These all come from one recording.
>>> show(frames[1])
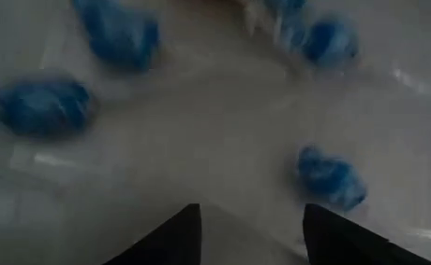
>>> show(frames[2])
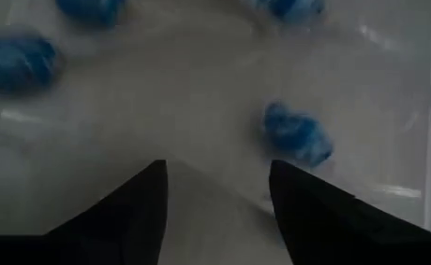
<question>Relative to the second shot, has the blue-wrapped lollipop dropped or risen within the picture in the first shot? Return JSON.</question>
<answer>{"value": "dropped"}</answer>
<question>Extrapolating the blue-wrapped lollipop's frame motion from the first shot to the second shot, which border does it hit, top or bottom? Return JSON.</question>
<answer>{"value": "top"}</answer>
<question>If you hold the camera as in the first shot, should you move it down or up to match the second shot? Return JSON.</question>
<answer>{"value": "down"}</answer>
